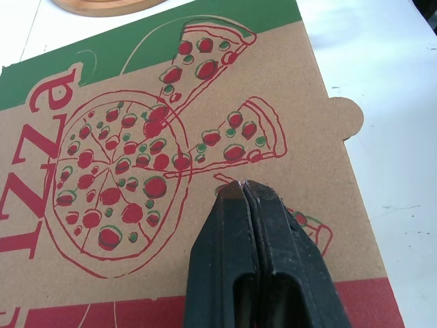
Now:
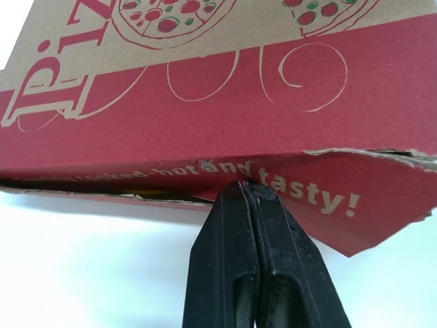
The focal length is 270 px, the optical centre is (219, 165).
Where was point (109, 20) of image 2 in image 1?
[42, 219]
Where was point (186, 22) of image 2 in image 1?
[129, 238]
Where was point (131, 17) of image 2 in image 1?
[67, 219]
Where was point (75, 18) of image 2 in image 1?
[3, 212]
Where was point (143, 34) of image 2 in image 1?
[82, 249]
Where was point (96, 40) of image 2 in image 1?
[28, 250]
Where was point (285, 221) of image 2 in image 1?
on the gripper
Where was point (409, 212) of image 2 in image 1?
out of view
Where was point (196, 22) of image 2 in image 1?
[141, 239]
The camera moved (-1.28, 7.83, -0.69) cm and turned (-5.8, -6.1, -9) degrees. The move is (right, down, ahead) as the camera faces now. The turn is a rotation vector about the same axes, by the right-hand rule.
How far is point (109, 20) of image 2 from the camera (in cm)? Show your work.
Same point in image 1: (42, 219)
Lens distortion: small
With the camera's turn undone = (42, 219) rotated by (5.8, 6.1, 9) degrees = (78, 165)
Shift in y = 165 − 20 = 145 px
Pixels from centre = 165 − 165 = 0 px
Depth = (focal length × move down − pixels from centre × move ahead) ÷ shift = (270 × 7.83 − 0 × (-0.69)) ÷ 145 = (2114.1 − 0) ÷ 145 = 2114.1 ÷ 145 = 14.6 cm
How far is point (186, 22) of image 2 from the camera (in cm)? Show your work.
Same point in image 1: (129, 238)
Lens distortion: small
With the camera's turn undone = (129, 238) rotated by (5.8, 6.1, 9) degrees = (154, 196)
Shift in y = 196 − 22 = 174 px
Pixels from centre = 196 − 165 = 31 px
Depth = (focal length × move down − pixels from centre × move ahead) ÷ shift = (270 × 7.83 − 31 × (-0.69)) ÷ 174 = (2114.1 − (-21.39)) ÷ 174 = 2135.49 ÷ 174 = 12.3 cm
